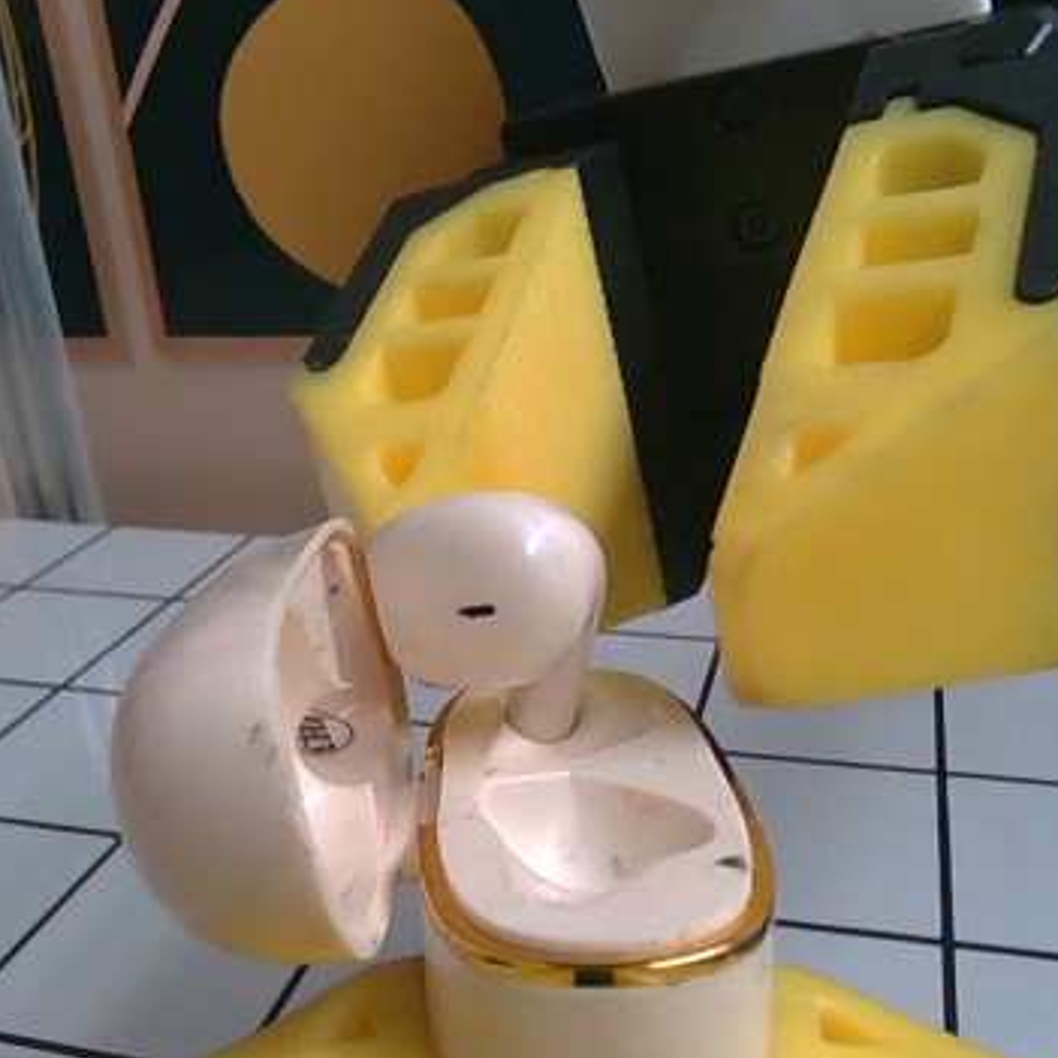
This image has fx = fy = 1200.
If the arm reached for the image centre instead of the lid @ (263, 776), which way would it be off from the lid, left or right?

Right.

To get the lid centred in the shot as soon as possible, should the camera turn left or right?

Left.

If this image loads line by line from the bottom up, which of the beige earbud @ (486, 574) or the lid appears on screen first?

The lid.

